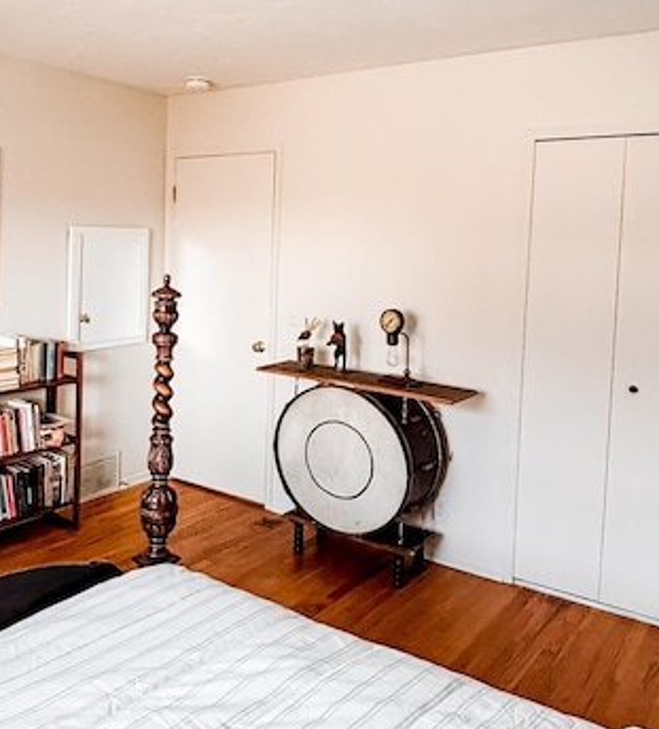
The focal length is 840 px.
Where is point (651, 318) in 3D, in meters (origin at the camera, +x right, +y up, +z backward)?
(1.27, 0.17, -3.59)

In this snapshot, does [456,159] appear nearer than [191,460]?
Yes

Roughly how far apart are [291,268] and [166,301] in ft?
6.29

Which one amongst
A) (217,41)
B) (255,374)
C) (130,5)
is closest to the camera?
(130,5)

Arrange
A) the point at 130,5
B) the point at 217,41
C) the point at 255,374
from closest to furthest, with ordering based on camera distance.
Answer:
the point at 130,5, the point at 217,41, the point at 255,374

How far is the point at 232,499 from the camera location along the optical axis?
492 centimetres

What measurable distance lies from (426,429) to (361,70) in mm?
1779

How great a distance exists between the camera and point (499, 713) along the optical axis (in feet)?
5.66

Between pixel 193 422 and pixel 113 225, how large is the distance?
1281 mm

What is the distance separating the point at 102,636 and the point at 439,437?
247 cm

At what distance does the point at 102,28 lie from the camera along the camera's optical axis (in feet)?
11.2

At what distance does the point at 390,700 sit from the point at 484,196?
271cm

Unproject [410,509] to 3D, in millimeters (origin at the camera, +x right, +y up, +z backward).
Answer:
(358, -678, -3934)

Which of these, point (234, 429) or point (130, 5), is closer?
point (130, 5)

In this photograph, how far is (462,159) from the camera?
13.1 ft

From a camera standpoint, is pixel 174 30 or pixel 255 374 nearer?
pixel 174 30

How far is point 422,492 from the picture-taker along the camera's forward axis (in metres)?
3.90

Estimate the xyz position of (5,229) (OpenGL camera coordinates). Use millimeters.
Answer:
(-1597, 661, -3978)

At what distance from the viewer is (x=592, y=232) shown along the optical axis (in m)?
3.69

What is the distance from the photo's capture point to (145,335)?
497 cm

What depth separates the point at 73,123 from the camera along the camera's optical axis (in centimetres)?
430

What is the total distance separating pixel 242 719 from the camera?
1.58 m

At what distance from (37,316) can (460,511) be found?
7.69 ft
